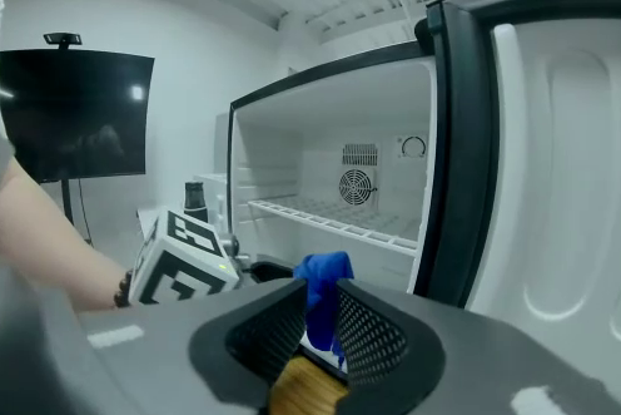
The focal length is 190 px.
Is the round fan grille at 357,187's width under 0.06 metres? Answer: no
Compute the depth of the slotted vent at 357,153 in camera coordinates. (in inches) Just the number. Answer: 17.0
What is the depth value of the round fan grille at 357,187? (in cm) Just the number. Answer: 42.0
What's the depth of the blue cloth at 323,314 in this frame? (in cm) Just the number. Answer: 9.4
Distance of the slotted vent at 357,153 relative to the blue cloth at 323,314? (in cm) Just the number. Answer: 37.6
